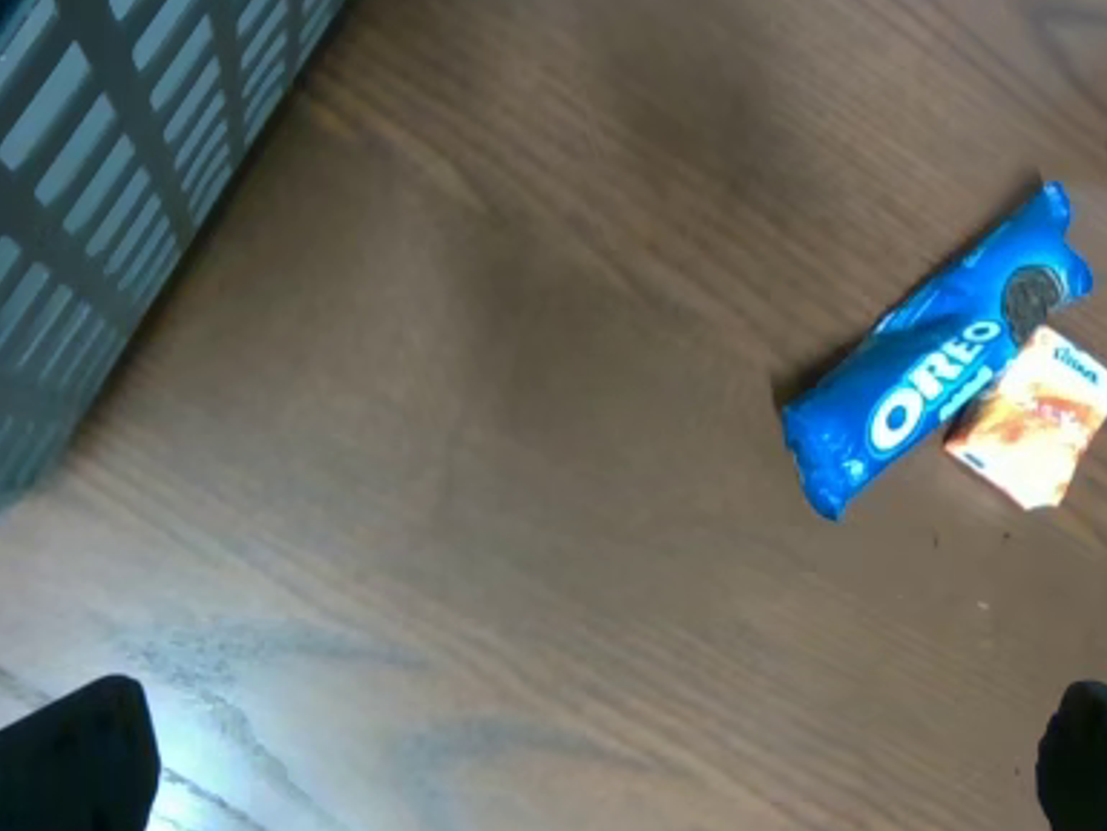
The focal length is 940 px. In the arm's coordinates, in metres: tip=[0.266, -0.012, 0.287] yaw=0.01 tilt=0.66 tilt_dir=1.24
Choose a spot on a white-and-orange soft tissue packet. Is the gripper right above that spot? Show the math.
White-and-orange soft tissue packet: at (1025, 432)
Where the gripper would land: (405, 595)
Offset right in the image ≈ 0.271 m
Offset up in the image ≈ 0.071 m
Image right, in the arm's axes = (cos(yaw), sin(yaw)) = (cos(0.01), sin(0.01)) = (1.000, 0.010)
Image up, in the arm's axes = (-sin(yaw), cos(yaw)) = (-0.010, 1.000)
Move = offset right × image right + offset up × image up = 0.271 × (1.000, 0.010) + 0.071 × (-0.010, 1.000) = (0.270, 0.074) m
New position = tip + move = (0.266, -0.012) + (0.270, 0.074) = (0.536, 0.062) m
Length of the move = √(0.270² + 0.074²) = 0.280 m
Lined up (within 0.02 m)? 0.280 ≥ 0.02, so no
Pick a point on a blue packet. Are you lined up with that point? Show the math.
Blue packet: at (947, 337)
Where the gripper would land: (405, 595)
Offset right in the image ≈ 0.230 m
Offset up in the image ≈ 0.112 m
Image right, in the arm's axes = (cos(yaw), sin(yaw)) = (cos(0.01), sin(0.01)) = (1.000, 0.010)
Image up, in the arm's axes = (-sin(yaw), cos(yaw)) = (-0.010, 1.000)
Move = offset right × image right + offset up × image up = 0.230 × (1.000, 0.010) + 0.112 × (-0.010, 1.000) = (0.229, 0.114) m
New position = tip + move = (0.266, -0.012) + (0.229, 0.114) = (0.495, 0.102) m
Length of the move = √(0.229² + 0.114²) = 0.256 m
Lined up (within 0.02 m)? 0.256 ≥ 0.02, so no
